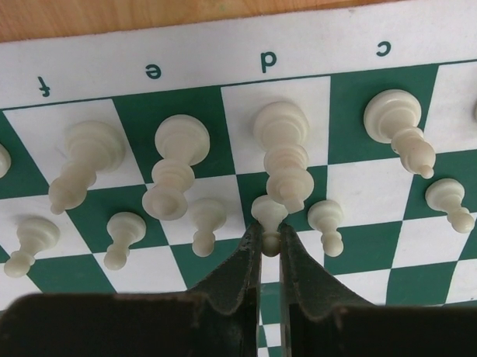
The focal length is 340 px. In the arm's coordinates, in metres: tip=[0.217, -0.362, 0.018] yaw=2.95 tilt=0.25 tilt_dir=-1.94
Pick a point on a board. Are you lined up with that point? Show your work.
Board: at (206, 70)
Where the gripper would land: (271, 221)
Gap right in the picture ≈ -0.022 m
Gap up in the picture ≈ 0.069 m
Picture right, in the arm's axes = (cos(yaw), sin(yaw)) = (cos(2.95), sin(2.95)) = (-0.982, 0.190)
Picture up, in the arm's axes = (-sin(yaw), cos(yaw)) = (-0.190, -0.982)
Move = gap right · picture right + gap up · picture up = -0.022 · (-0.982, 0.190) + 0.069 · (-0.190, -0.982) = (0.008, -0.072) m
Goal = tip + move = (0.217, -0.362) + (0.008, -0.072) = (0.225, -0.434) m
Distance to move = √(0.008² + (-0.072)²) = 0.072 m
Lined up (within 0.02 m)? 0.072 ≥ 0.02, so no
